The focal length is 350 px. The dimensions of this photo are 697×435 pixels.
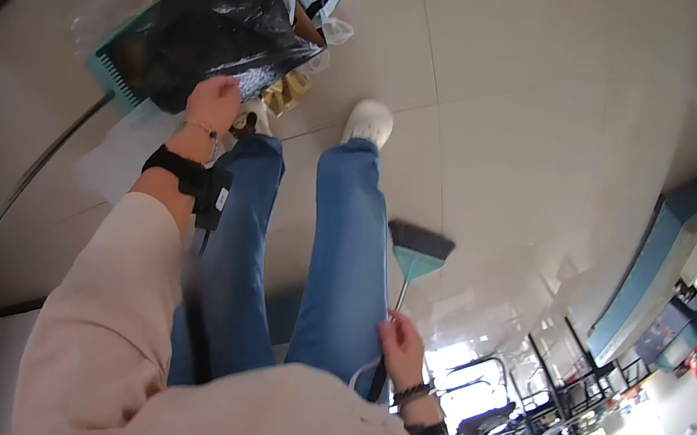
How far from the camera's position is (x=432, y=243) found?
1211mm

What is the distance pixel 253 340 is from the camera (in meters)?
0.476

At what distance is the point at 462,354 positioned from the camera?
2.256 m

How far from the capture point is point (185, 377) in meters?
0.353

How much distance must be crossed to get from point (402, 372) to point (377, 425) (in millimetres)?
189

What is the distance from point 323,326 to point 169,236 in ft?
1.001

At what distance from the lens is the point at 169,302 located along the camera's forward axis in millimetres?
236

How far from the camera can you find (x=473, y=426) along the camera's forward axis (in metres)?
1.676

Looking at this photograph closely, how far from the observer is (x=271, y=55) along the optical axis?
0.600 m

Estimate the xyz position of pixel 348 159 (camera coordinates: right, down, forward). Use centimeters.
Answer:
(0.0, -12.7, 75.1)

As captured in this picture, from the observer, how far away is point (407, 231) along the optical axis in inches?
45.33

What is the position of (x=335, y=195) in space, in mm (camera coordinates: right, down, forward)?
(-24, -42, 659)

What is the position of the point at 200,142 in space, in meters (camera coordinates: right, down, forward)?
(-0.148, -0.078, 0.322)

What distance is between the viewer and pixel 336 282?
0.530m

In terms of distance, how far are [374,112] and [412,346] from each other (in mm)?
587

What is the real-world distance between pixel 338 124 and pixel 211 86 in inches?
22.95
